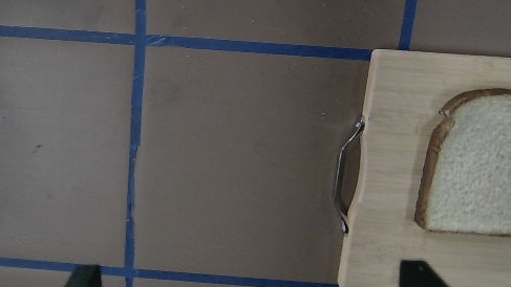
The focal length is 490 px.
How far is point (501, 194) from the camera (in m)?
0.436
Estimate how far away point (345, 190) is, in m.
0.468
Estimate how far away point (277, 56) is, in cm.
44.0
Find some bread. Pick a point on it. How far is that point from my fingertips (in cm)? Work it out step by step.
Where the fingertips would meet: pixel (247, 276), depth ≈ 16.0 cm
Bread: pixel (483, 180), depth ≈ 43.4 cm
Ahead = object depth - fingertip depth = 43.4 - 16.0 = 27.4 cm
Right of the fingertips ≈ 23.0 cm
Down from the fingertips ≈ 1.8 cm
Total distance = √(ahead² + right² + down²) = √(27.4² + 23.0² + 1.8²) = 35.8 cm
